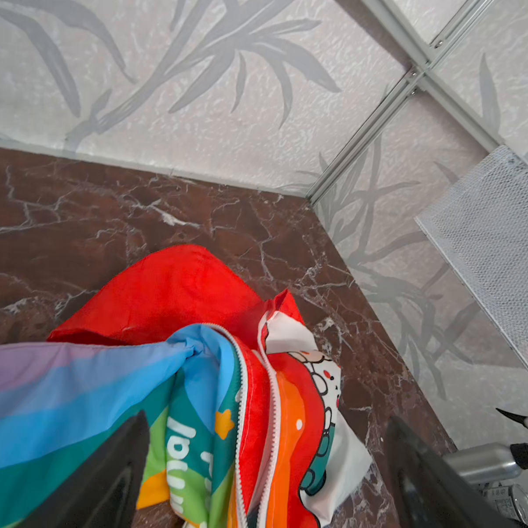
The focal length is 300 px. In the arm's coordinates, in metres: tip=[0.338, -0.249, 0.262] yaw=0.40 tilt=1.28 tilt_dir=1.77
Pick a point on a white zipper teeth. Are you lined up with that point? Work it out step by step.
White zipper teeth: pixel (245, 382)
Going straight down, the gripper lands at: (96, 516)
Offset right in the picture ≈ 0.078 m
Offset up in the picture ≈ 0.087 m
Picture right, in the arm's axes = (cos(yaw), sin(yaw)) = (cos(0.40), sin(0.40)) = (0.921, 0.389)
Picture up, in the arm's axes = (-sin(yaw), cos(yaw)) = (-0.389, 0.921)
Move = offset right · picture right + offset up · picture up = 0.078 · (0.921, 0.389) + 0.087 · (-0.389, 0.921) = (0.038, 0.110) m
New position = tip + move = (0.338, -0.249) + (0.038, 0.110) = (0.376, -0.139) m
Length of the move = √(0.038² + 0.110²) = 0.116 m
Lined up (within 0.02 m)? 0.116 ≥ 0.02, so no
